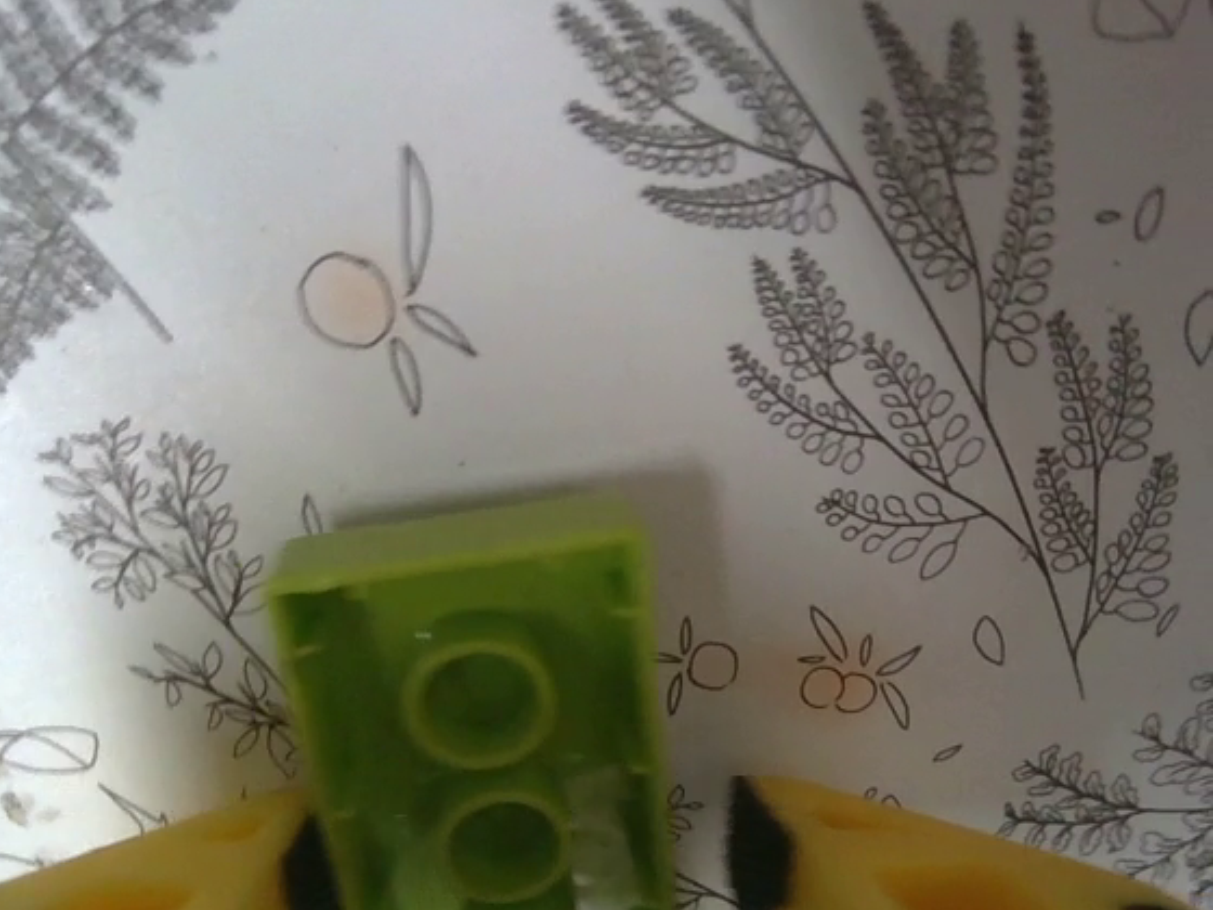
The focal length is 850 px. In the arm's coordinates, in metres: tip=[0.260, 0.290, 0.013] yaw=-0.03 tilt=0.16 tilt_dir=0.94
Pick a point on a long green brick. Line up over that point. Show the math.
Long green brick: at (477, 737)
Where the gripper would land: (537, 820)
Error right in the picture ≈ -0.007 m
Error up in the picture ≈ 0.018 m
Picture right, in the arm's axes = (cos(yaw), sin(yaw)) = (cos(-0.03), sin(-0.03)) = (1.000, -0.030)
Picture up, in the arm's axes = (-sin(yaw), cos(yaw)) = (0.030, 1.000)
Move = error right × picture right + error up × picture up = -0.007 × (1.000, -0.030) + 0.018 × (0.030, 1.000) = (-0.006, 0.018) m
Target = tip + move = (0.260, 0.290) + (-0.006, 0.018) = (0.254, 0.308) m
Length of the move = √((-0.006)² + 0.018²) = 0.019 m
Lined up already (within 0.02 m)? 0.019 < 0.02, so yes
